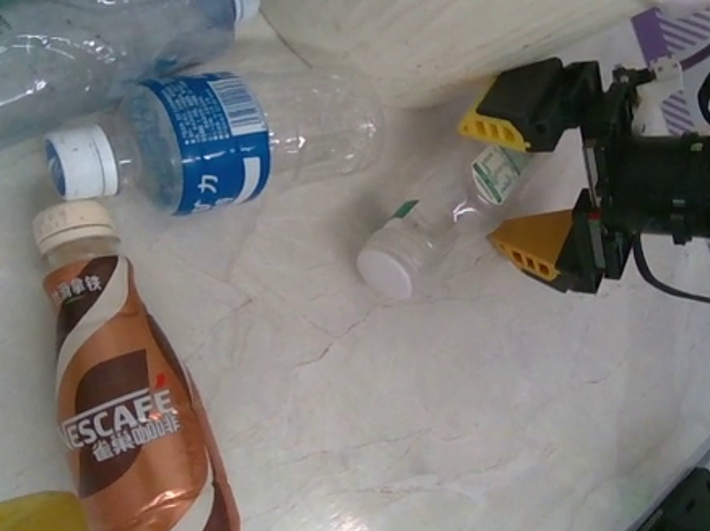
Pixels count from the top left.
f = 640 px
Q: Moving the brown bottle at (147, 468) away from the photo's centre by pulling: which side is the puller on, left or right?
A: Left
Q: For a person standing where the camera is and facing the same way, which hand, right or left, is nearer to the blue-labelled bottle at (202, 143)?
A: Left
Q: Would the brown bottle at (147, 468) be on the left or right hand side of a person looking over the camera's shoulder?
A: Left
